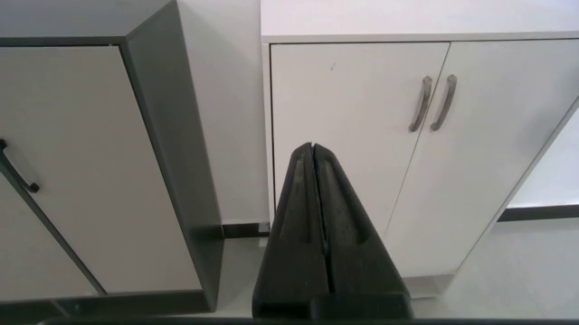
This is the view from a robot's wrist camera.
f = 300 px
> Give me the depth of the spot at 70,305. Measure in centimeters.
The camera is 69 centimeters from the spot at 70,305.
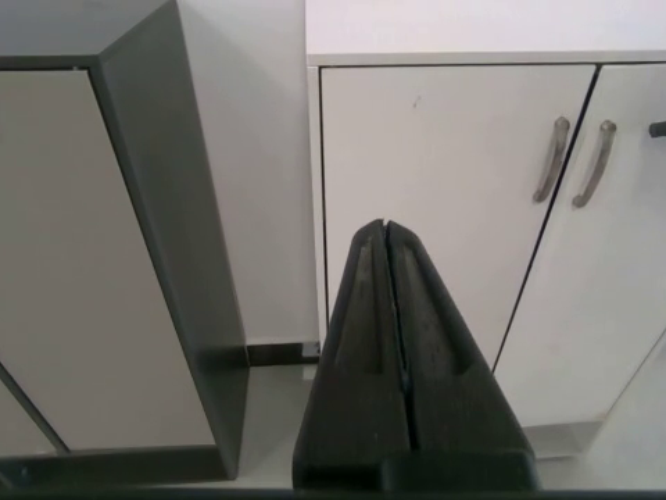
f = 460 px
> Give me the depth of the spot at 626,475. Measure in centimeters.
The camera is 74 centimeters from the spot at 626,475.
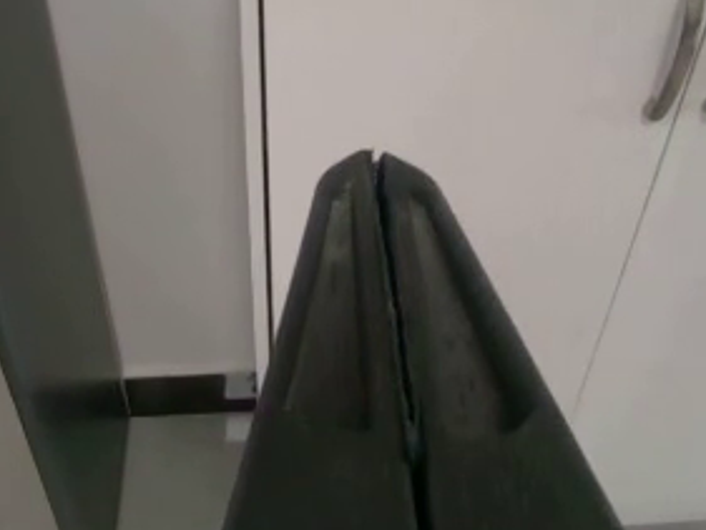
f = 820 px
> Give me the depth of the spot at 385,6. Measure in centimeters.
The camera is 37 centimeters from the spot at 385,6.
